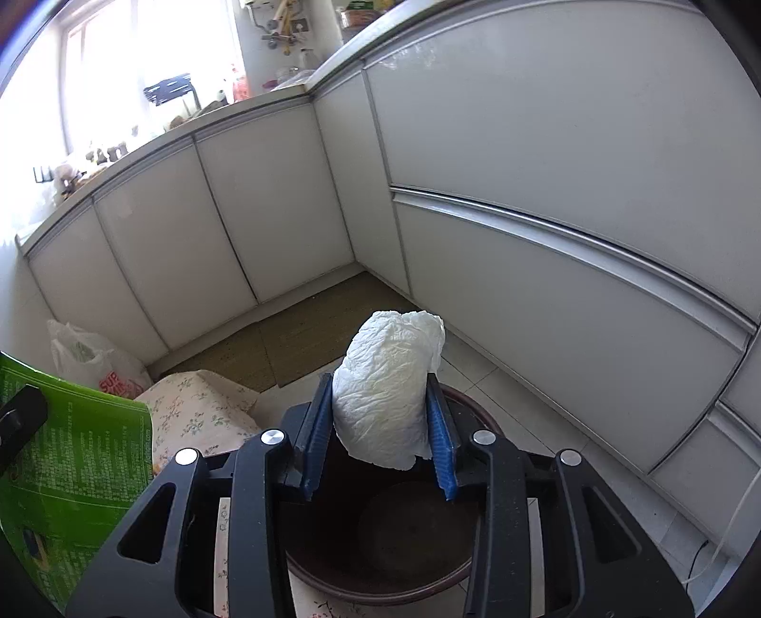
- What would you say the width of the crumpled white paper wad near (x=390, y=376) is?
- Approx. 34 millimetres.
